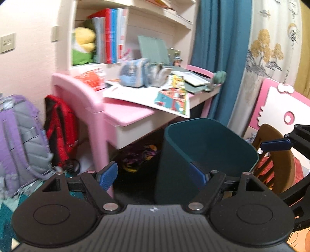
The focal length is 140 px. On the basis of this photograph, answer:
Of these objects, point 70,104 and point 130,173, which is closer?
point 70,104

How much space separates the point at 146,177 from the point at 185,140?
0.251 meters

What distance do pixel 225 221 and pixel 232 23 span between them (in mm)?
1456

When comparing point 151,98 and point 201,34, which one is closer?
point 151,98

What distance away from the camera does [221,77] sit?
72.8 cm

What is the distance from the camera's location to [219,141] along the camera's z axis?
0.456 m

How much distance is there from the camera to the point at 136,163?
831 mm

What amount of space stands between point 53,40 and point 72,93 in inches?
16.95

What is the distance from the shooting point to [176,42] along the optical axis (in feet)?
4.119

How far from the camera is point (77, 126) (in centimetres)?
59.3

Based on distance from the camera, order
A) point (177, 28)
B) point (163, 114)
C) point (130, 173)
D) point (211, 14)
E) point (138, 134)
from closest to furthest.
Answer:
1. point (138, 134)
2. point (163, 114)
3. point (130, 173)
4. point (211, 14)
5. point (177, 28)

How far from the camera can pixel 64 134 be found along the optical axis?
0.556m

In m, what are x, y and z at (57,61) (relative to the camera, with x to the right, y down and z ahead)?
(-0.499, -0.350, 0.577)

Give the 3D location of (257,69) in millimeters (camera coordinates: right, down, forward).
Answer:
(850, -489, 889)

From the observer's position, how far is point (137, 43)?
0.935 meters

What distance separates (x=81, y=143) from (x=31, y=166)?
46.7cm

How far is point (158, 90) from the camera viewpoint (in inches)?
21.48

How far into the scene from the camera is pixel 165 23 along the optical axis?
3.445 ft

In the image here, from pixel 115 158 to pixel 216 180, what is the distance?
35.66 inches

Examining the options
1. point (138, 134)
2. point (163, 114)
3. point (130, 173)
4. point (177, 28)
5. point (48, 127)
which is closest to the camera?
point (138, 134)

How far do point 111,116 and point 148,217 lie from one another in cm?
36.2

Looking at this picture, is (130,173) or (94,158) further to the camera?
(130,173)

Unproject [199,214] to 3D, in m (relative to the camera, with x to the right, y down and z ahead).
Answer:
(0.021, 0.038, 0.055)
